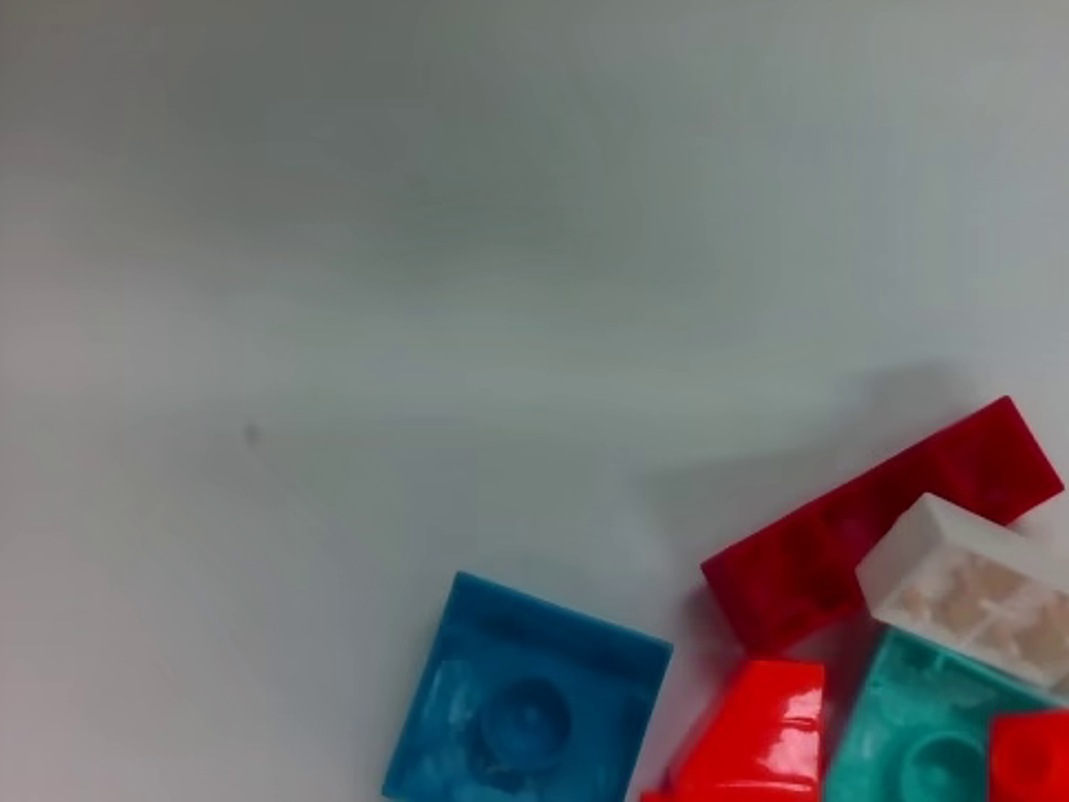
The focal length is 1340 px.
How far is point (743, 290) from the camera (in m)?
0.199
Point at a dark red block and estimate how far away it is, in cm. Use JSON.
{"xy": [880, 522], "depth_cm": 18.7}
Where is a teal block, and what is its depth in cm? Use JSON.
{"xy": [935, 787], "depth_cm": 18.0}
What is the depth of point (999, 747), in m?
0.176
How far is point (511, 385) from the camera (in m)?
0.197
